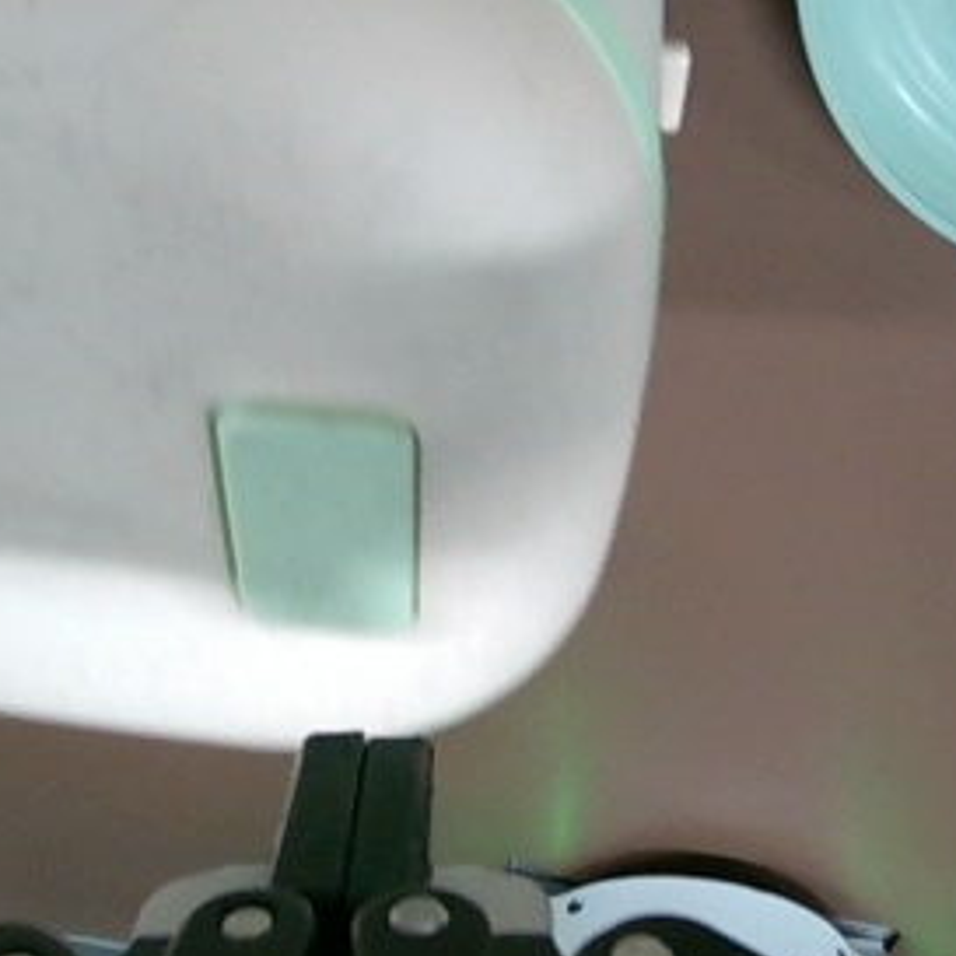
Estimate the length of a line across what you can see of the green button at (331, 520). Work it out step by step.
Real span ≈ 2.6 cm
Edges: (222, 520), (418, 520)
Apparent span = 418 - 222 = 196 px
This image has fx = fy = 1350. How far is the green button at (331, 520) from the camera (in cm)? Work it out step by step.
Depth = focal length * real span / apparent span = 1350 * 2.6 / 196 = 17.9 cm
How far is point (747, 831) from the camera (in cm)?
58.3
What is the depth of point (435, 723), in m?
0.213
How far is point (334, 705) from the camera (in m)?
0.207
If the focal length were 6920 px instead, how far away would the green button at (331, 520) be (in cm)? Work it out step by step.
Depth = focal length * real span / apparent span = 6920 * 2.6 / 196 = 91.8 cm
